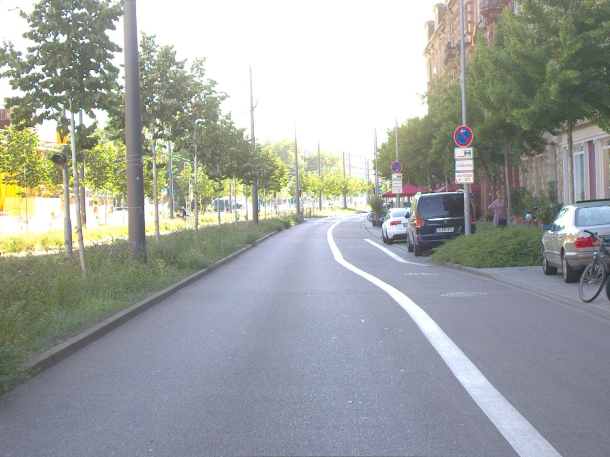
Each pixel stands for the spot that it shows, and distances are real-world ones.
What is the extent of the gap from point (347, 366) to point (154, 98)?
19377 mm

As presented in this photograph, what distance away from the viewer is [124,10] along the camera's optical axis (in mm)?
21511

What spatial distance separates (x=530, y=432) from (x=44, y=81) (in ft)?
48.0

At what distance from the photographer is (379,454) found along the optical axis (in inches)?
322

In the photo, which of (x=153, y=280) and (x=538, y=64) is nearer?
(x=153, y=280)

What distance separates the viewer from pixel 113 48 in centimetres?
2148

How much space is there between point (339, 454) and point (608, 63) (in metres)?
24.6

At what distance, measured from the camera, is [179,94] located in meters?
31.1

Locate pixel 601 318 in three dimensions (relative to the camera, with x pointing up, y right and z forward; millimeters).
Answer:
(-1201, 3972, 17445)

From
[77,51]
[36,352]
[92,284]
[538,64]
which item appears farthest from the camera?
[538,64]

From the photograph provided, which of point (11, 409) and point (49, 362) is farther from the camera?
point (49, 362)

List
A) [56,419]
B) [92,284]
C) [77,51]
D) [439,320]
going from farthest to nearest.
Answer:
[77,51] > [92,284] > [439,320] > [56,419]

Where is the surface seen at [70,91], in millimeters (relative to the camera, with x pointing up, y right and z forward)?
(2235, -3853, 21506)

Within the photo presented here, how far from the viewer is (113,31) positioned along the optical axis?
21.5 meters

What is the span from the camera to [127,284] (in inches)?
818

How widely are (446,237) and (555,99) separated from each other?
28.6 ft

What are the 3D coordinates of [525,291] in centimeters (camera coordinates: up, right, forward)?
(-114, 399, 2355)

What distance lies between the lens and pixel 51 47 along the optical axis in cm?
2164

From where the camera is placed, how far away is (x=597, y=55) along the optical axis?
29.8 m

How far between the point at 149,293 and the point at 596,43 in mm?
14276

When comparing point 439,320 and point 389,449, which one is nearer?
point 389,449

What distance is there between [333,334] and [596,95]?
17555 mm

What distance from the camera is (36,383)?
390 inches
